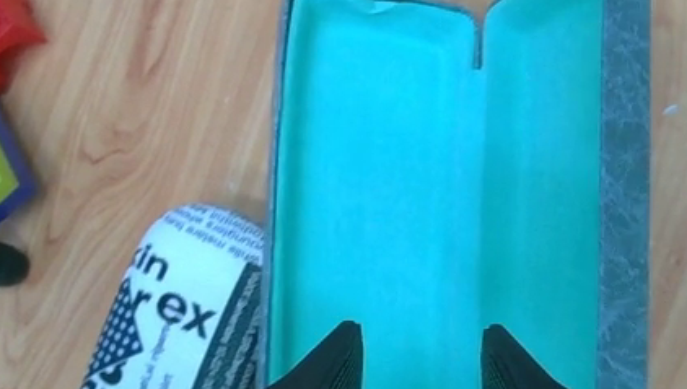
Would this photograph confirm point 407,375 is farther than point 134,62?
No

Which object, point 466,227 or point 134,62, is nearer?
point 466,227

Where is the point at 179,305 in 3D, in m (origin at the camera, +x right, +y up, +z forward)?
(-0.054, -0.038, 0.242)

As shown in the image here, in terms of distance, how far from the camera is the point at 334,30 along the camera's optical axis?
22.1 cm

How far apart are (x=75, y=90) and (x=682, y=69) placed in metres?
0.26

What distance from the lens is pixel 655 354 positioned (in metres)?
0.21

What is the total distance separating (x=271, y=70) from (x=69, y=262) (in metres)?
0.12

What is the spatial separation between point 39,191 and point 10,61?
6.7 cm

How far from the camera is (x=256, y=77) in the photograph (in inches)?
11.51

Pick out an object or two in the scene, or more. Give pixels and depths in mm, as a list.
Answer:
- grey oblong hard case (386, 214): 220 mm
- printed white pack (175, 344): 240 mm

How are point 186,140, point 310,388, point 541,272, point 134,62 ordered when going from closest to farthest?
point 310,388
point 541,272
point 186,140
point 134,62

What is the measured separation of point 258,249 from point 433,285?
0.205 ft

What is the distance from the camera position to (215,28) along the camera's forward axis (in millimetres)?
306

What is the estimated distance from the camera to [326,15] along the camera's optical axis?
219mm

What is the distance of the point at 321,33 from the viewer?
21.9 centimetres

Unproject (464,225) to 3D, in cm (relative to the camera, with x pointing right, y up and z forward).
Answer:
(3.9, -1.0, 22.4)

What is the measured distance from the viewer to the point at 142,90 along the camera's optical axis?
1.040 feet

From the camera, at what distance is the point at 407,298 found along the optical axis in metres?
0.22
